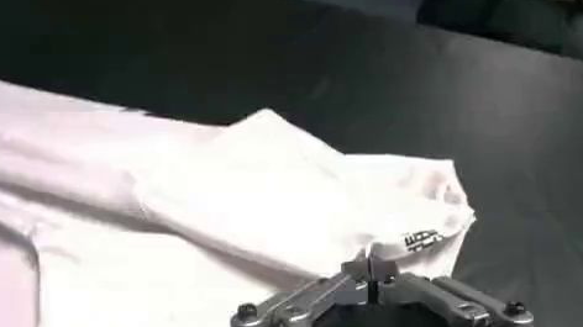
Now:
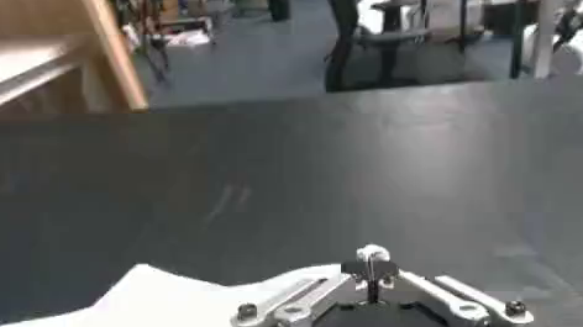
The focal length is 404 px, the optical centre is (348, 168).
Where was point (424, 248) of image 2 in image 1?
[466, 177]
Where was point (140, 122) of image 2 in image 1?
[259, 3]
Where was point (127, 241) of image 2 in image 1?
[243, 98]
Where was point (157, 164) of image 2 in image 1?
[270, 45]
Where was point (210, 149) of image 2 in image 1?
[315, 46]
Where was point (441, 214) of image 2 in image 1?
[489, 157]
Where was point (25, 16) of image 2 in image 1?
out of view
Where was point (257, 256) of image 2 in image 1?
[339, 140]
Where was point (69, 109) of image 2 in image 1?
out of view
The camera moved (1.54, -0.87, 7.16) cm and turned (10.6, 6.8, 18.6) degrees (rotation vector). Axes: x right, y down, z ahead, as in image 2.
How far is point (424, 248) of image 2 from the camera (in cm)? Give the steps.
In image 1: (466, 177)
Lens distortion: small
Corrected for the turn = (466, 177) rotated by (-10.6, -6.8, -18.6) degrees = (426, 220)
Shift in y = 220 - 248 = -28 px
Pixels from centre = 220 - 168 = 52 px
Depth = (focal length × move down - pixels from centre × move ahead) / shift = (404 × (-0.87) - 52 × 7.16) / (-28) = (-351.48 - 372.32) / (-28) = -723.8 / (-28) = 25.8 cm
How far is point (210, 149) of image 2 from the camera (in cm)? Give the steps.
In image 1: (315, 46)
Lens distortion: small
Corrected for the turn = (315, 46) rotated by (-10.6, -6.8, -18.6) degrees = (244, 145)
Shift in x = 244 - 210 = 34 px
Pixels from centre = 244 - 348 = -104 px
Depth = (focal length × move right - pixels from centre × move ahead) / shift = (404 × 1.54 - (-104) × 7.16) / 34 = (622.16 - (-744.64)) / 34 = 1366.8 / 34 = 40.2 cm
